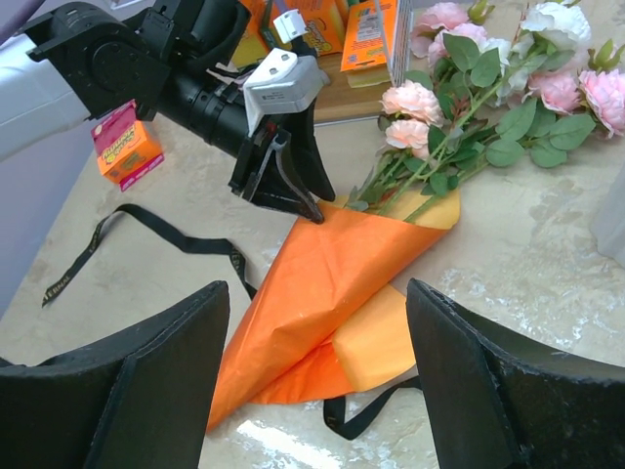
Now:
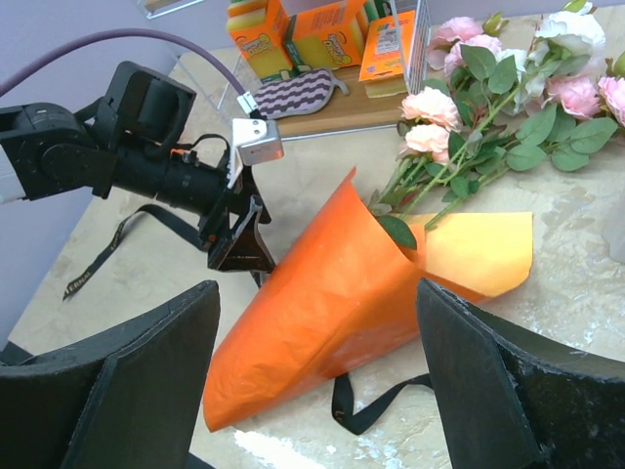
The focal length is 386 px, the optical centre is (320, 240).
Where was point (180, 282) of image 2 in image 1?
[163, 285]
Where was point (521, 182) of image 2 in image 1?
[508, 175]
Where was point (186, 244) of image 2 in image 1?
[166, 245]
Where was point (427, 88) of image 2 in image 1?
[408, 81]
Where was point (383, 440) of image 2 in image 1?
[377, 441]
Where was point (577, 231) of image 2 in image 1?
[565, 225]
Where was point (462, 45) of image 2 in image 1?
[446, 34]
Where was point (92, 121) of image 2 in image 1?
moved
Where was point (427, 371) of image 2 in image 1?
[417, 373]
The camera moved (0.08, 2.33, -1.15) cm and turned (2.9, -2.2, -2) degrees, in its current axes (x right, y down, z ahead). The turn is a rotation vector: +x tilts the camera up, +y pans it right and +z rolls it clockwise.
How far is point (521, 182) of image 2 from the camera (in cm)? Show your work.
Match in image 1: (508, 175)
Lens distortion: small
Corrected for the turn = (508, 175) rotated by (-2.9, 2.2, 2) degrees = (527, 201)
Disparity in y = 201 - 182 = 19 px
Pixels from centre = 201 - 240 = -39 px
Depth = (focal length × move down - pixels from centre × move ahead) / disparity = (386 × 2.33 - (-39) × (-1.15)) / 19 = (899.38 - 44.85) / 19 = 854.53 / 19 = 45.0 cm
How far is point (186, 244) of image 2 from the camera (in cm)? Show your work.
Match in image 1: (166, 245)
Lens distortion: small
Corrected for the turn = (166, 245) rotated by (-2.9, 2.2, 2) degrees = (182, 259)
Disparity in y = 259 - 244 = 15 px
Pixels from centre = 259 - 240 = 19 px
Depth = (focal length × move down - pixels from centre × move ahead) / disparity = (386 × 2.33 - 19 × (-1.15)) / 15 = (899.38 - (-21.85)) / 15 = 921.23 / 15 = 61.4 cm
